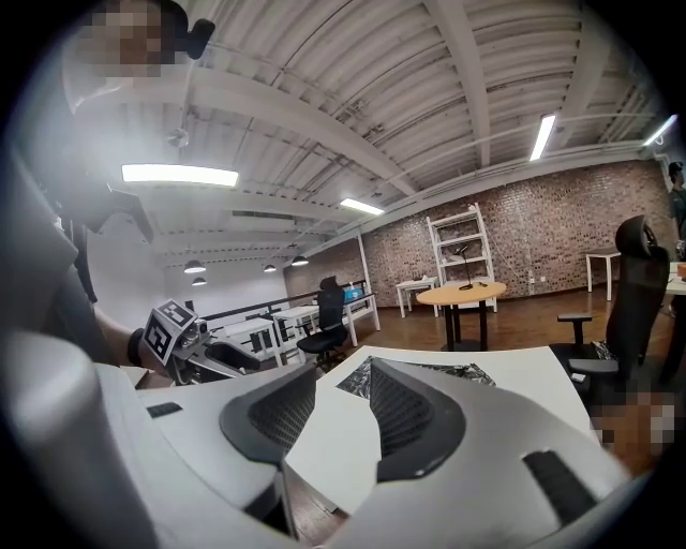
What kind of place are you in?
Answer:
I am in a spacious indoor workspace that looks like an office or workshop.
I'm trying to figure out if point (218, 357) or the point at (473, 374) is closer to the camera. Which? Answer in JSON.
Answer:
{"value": "point (218, 357)"}
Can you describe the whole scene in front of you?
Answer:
I see a large room with a wooden floor, a patterned brick wall and a white beamed ceiling with bright lights. My gripper's dark-padded jaws are over a white table, and another gripper with black-and-white markers is on the left. Further back there are black office chairs, white tables, a round wooden-topped table and a white shelf unit.
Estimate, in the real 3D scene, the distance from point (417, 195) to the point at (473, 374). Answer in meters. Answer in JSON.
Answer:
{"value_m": 3.62}
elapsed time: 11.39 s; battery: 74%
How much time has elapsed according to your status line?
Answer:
The elapsed time is 11.39 s.
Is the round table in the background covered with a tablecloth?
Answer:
No, its wooden top is bare of any tablecloth.
